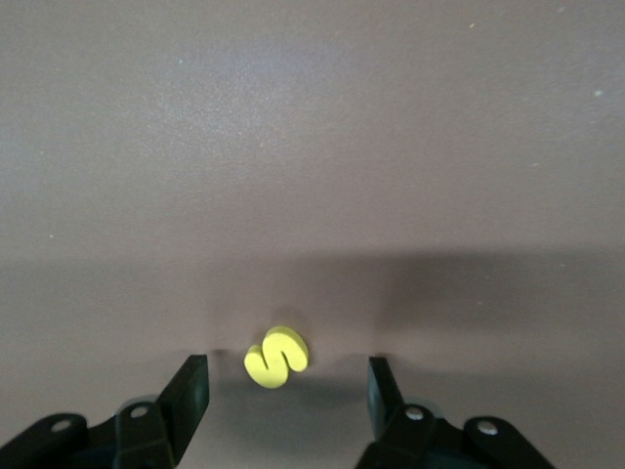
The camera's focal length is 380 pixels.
Q1. Where along the depth axis is the surface at x=298, y=321, counting from the camera? I need it in m.
A1. approx. 0.158 metres

Q2. Estimate the camera's range to the surface at x=390, y=310. I need it in m.
A2. approx. 0.155 metres

Q3. Estimate how far from the lens the surface at x=483, y=344 is. I need it in m.
A3. approx. 0.153 metres

Q4. What's the distance to the surface at x=212, y=268 from the camera position? I need it in m.
A4. approx. 0.159 metres

Q5. So how far away from us is the surface at x=458, y=231 in this picture? I need it in m.
A5. approx. 0.149 metres

